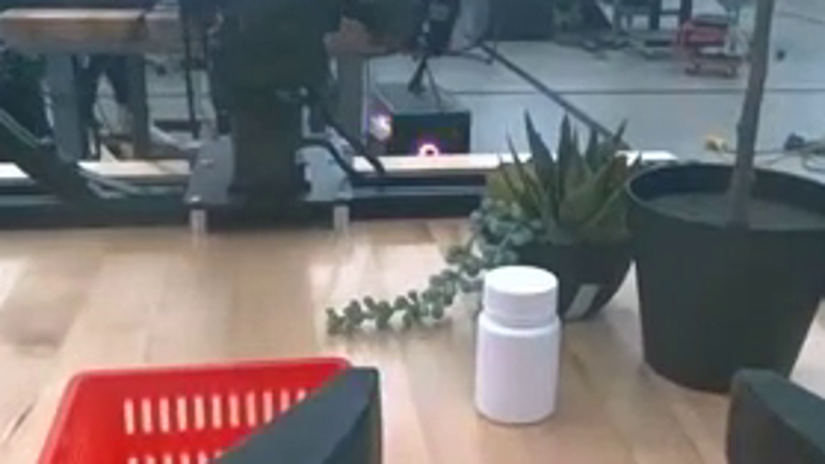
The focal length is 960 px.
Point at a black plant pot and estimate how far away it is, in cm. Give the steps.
Pixel: (731, 282)
Opposite edges: (636, 269), (824, 291)
Span in the image = √((824 - 636)² + (291 - 269)²) = 189 px
Actual span ≈ 9.7 cm
Distance from the camera = focal length × actual span / span in the image = 960 × 9.7 / 189 = 49.3 cm
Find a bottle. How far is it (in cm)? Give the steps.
Pixel: (518, 329)
Opposite edges: (518, 267), (518, 424)
Span in the image = 424 - 267 = 157 px
Actual span ≈ 7.7 cm
Distance from the camera = focal length × actual span / span in the image = 960 × 7.7 / 157 = 47.1 cm
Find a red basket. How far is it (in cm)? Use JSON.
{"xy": [152, 424], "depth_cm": 38.4}
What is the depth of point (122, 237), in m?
0.694
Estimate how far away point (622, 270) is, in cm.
58.5
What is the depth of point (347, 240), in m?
0.707
